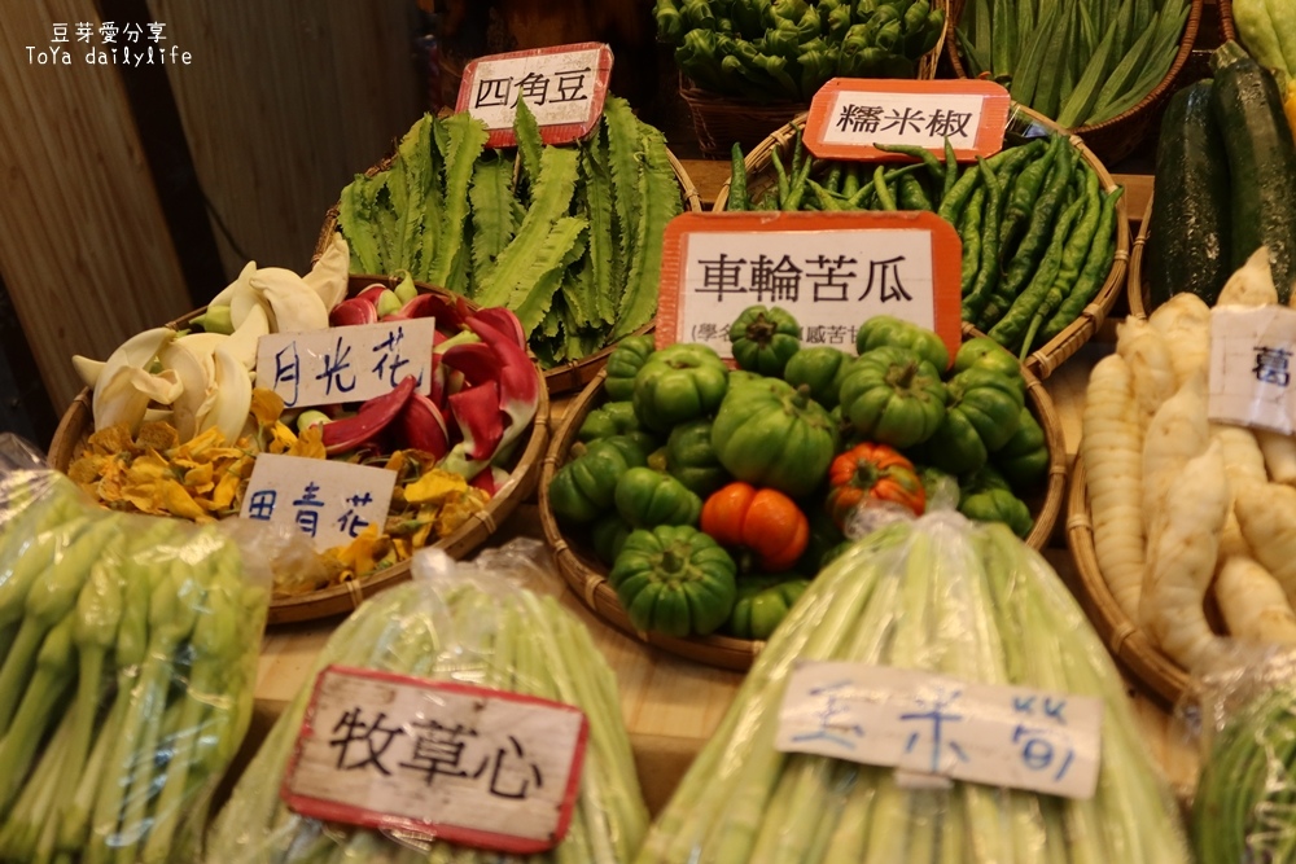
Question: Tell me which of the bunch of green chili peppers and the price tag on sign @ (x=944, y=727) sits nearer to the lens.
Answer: price tag on sign

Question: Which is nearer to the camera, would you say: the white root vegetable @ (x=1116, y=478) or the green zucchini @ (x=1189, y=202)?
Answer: white root vegetable

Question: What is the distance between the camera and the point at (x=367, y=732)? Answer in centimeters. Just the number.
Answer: 76.9

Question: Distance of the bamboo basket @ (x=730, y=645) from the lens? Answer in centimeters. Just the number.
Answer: 89.0

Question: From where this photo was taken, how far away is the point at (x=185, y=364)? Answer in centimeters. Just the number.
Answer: 107.7

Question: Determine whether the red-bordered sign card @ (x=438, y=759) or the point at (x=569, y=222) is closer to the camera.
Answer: red-bordered sign card @ (x=438, y=759)

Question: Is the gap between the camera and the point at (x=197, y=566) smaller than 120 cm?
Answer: yes

